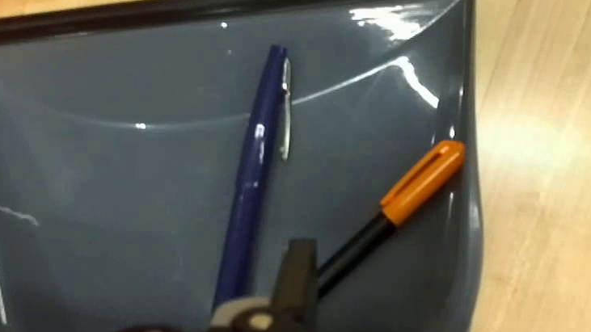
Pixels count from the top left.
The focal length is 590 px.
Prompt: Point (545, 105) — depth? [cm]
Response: 24.4 cm.

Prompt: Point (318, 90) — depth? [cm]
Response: 26.0 cm.

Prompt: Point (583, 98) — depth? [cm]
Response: 24.1 cm.

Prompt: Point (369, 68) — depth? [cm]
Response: 25.7 cm.

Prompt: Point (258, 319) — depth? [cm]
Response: 11.3 cm.

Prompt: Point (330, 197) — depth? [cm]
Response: 25.3 cm.

